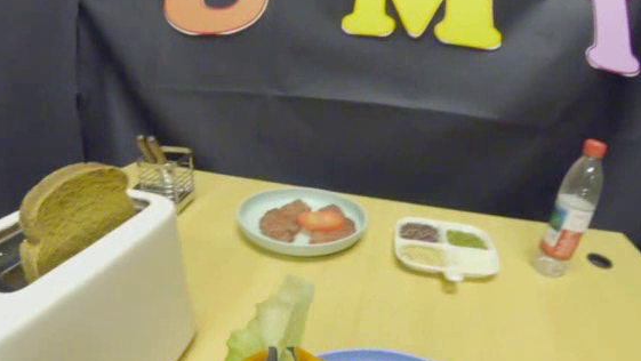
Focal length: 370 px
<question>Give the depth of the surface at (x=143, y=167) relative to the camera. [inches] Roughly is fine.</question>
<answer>About 23 in</answer>
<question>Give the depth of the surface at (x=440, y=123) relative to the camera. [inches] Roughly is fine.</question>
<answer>About 31 in</answer>
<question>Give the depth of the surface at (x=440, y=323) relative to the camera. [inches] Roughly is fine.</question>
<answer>About 15 in</answer>
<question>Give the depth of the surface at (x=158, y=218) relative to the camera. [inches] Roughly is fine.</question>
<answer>About 10 in</answer>
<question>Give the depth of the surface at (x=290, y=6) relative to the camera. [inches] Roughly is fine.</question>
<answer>About 30 in</answer>
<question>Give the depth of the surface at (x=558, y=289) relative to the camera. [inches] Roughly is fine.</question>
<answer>About 17 in</answer>
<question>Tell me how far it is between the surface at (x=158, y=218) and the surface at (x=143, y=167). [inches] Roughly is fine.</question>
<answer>About 15 in</answer>
